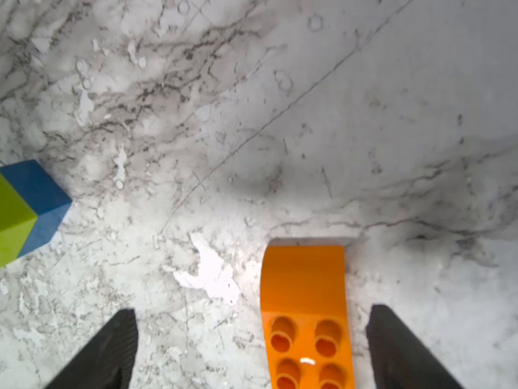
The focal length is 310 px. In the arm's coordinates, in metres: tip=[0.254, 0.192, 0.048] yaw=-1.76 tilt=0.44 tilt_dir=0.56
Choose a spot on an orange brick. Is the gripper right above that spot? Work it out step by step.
Orange brick: pixel (304, 271)
Going straight down, the gripper lands at: (273, 283)
Gap right in the picture ≈ 0.010 m
Gap up in the picture ≈ 0.004 m
Picture right, in the arm's axes = (cos(yaw), sin(yaw)) = (cos(-1.76), sin(-1.76)) = (-0.188, -0.982)
Picture up, in the arm's axes = (-sin(yaw), cos(yaw)) = (0.982, -0.188)
Move = gap right × picture right + gap up × picture up = 0.010 × (-0.188, -0.982) + 0.004 × (0.982, -0.188) = (0.002, -0.011) m
Goal = tip + move = (0.254, 0.192) + (0.002, -0.011) = (0.256, 0.181) m
Distance to move = √(0.002² + (-0.011)²) = 0.011 m
Lined up (within 0.02 m)? 0.011 < 0.02, so yes
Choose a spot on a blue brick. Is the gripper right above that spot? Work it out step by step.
Blue brick: pixel (27, 178)
Going straight down, the gripper lands at: (273, 283)
Gap right in the picture ≈ -0.129 m
Gap up in the picture ≈ 0.027 m
Picture right, in the arm's axes = (cos(yaw), sin(yaw)) = (cos(-1.76), sin(-1.76)) = (-0.188, -0.982)
Picture up, in the arm's axes = (-sin(yaw), cos(yaw)) = (0.982, -0.188)
Move = gap right × picture right + gap up × picture up = -0.129 × (-0.188, -0.982) + 0.027 × (0.982, -0.188) = (0.051, 0.122) m
Goal = tip + move = (0.254, 0.192) + (0.051, 0.122) = (0.305, 0.314) m
Distance to move = √(0.051² + 0.122²) = 0.132 m
Lined up (within 0.02 m)? 0.132 ≥ 0.02, so no
